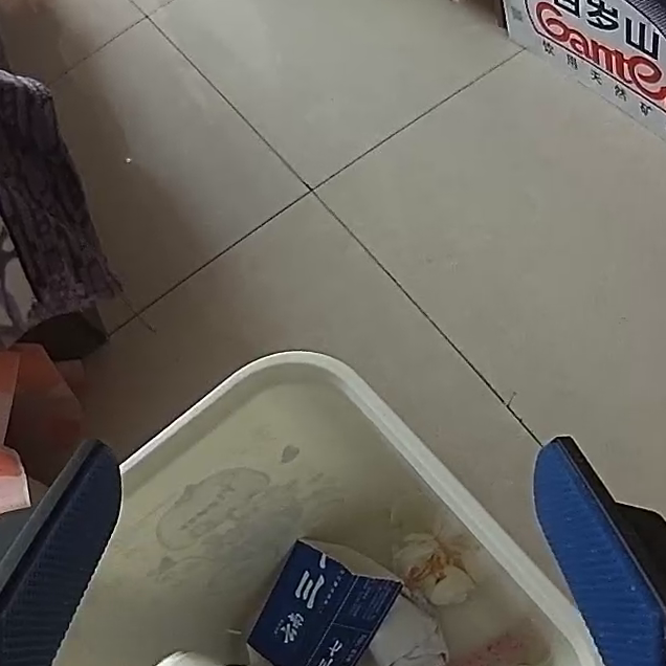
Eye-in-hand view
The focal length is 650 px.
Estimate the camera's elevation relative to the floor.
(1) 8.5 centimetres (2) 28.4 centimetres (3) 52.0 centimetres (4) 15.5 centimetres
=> 3
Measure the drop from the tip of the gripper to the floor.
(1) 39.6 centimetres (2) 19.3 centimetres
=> 1
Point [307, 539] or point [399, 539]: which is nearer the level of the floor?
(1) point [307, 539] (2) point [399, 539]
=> 2
